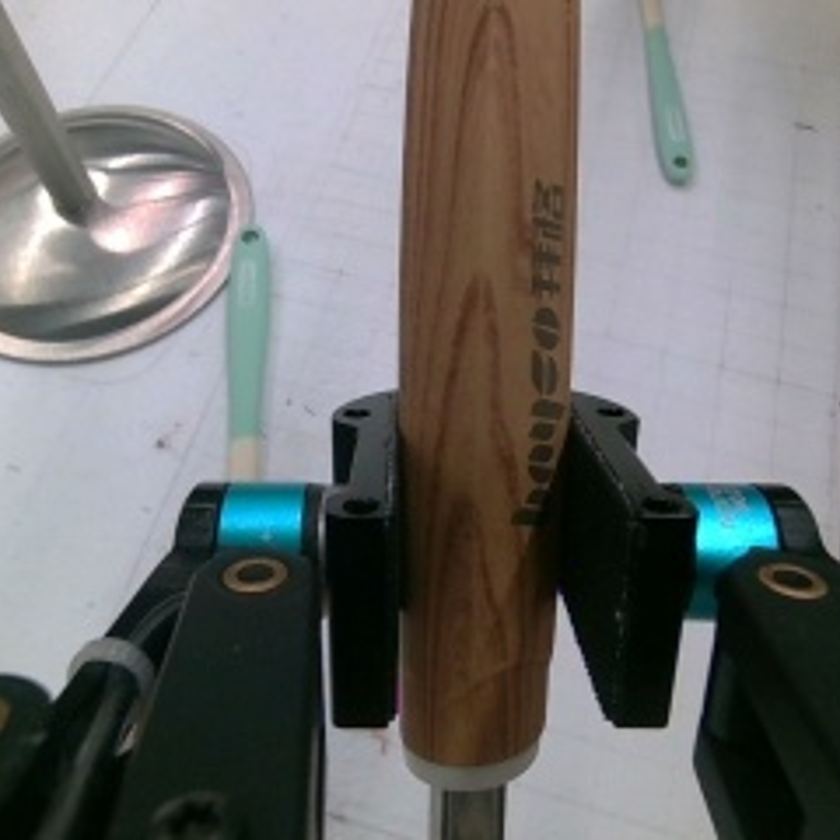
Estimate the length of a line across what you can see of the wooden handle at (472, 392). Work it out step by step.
True span ~ 2.0 cm
Edges: (402, 391), (570, 395)
Span in the image = sqrt((570 - 402)**2 + (395 - 391)**2) = 168 px
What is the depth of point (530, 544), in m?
0.09
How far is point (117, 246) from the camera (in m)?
0.33
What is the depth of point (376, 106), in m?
0.38
